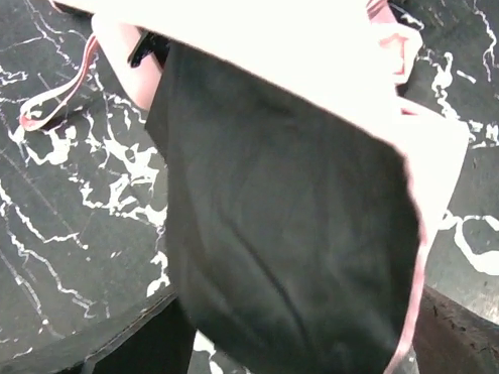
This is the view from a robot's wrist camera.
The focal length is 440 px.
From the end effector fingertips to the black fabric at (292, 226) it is 6.1 centimetres.
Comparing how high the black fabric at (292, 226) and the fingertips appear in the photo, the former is higher.
